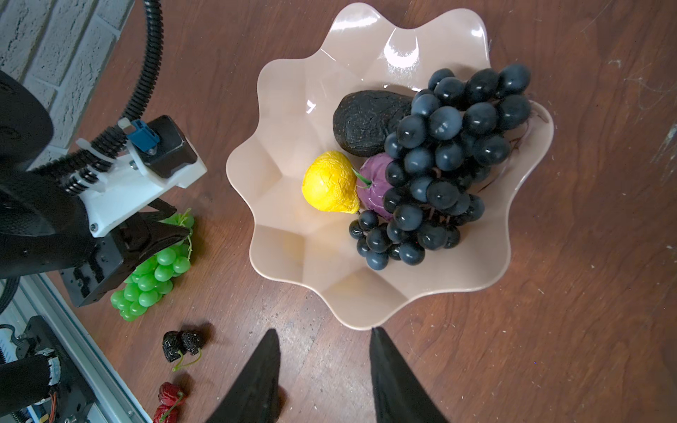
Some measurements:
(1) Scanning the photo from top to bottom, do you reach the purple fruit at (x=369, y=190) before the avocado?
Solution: No
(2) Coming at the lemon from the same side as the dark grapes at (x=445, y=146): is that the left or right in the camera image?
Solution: Right
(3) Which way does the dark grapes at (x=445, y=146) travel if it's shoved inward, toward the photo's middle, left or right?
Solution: Left
